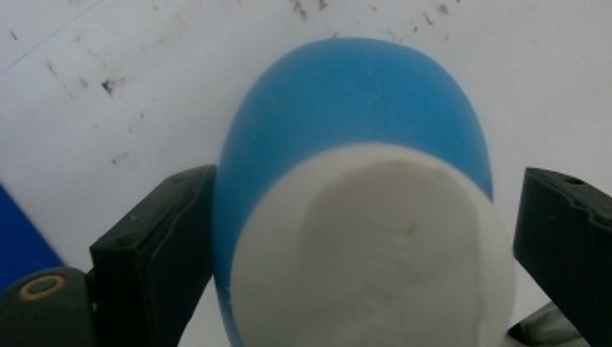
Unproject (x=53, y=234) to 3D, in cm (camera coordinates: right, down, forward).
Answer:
(-14.7, 3.6, 24.1)

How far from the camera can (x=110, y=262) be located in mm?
67

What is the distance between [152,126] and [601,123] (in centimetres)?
26.3

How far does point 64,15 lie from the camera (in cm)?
22.6

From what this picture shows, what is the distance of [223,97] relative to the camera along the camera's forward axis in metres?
0.23

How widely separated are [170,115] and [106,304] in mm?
177

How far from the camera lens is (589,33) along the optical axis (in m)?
0.22

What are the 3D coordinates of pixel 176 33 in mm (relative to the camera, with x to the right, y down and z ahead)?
(-73, -79, 225)

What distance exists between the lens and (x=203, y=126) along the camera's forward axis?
0.23 meters

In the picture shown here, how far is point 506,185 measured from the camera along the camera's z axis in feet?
0.75

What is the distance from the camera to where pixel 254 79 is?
8.93 inches

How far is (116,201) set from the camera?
23.8cm

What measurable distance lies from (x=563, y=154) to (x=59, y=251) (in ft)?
1.00

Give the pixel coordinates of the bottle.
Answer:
(353, 207)

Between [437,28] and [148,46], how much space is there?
164 mm

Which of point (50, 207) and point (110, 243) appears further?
point (50, 207)

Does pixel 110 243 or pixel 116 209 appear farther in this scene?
pixel 116 209

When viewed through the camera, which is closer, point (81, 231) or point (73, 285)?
point (73, 285)
